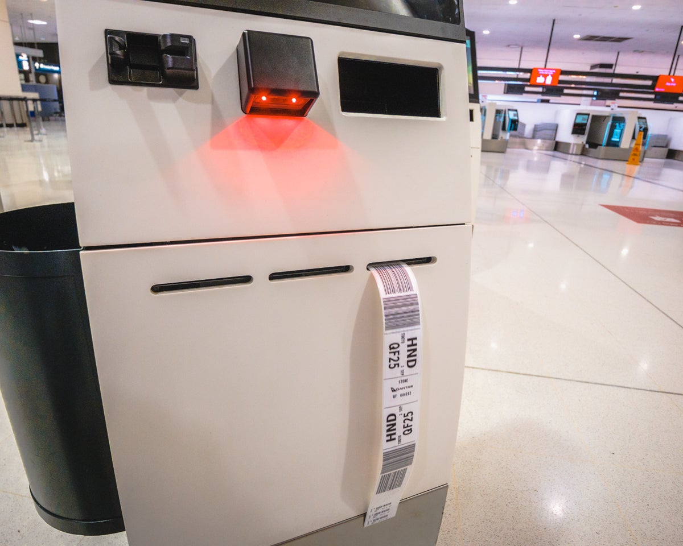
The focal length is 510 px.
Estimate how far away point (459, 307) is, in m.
0.63
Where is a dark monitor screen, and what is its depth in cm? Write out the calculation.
Location: (472, 66)
Endpoints: (468, 28), (474, 102)
Span in pixels = sqrt((474 - 468)^2 + (102 - 28)^2) = 74 px
True span: about 24.0 cm
Distance = focal length * true span / span in pixels = 510 * 24.0 / 74 = 165.4 cm
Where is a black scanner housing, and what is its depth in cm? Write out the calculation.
Location: (276, 74)
Endpoints: (251, 30), (300, 116)
Span in pixels = sqrt((300 - 251)^2 + (116 - 30)^2) = 99 px
True span: about 9.4 cm
Distance = focal length * true span / span in pixels = 510 * 9.4 / 99 = 48.4 cm
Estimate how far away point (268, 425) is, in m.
0.59
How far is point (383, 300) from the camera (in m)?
0.57
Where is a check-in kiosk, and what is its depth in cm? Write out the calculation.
Location: (474, 117)
Endpoints: (471, 30), (474, 218)
Span in pixels = sqrt((474 - 471)^2 + (218 - 30)^2) = 188 px
True span: about 60.9 cm
Distance = focal length * true span / span in pixels = 510 * 60.9 / 188 = 165.2 cm
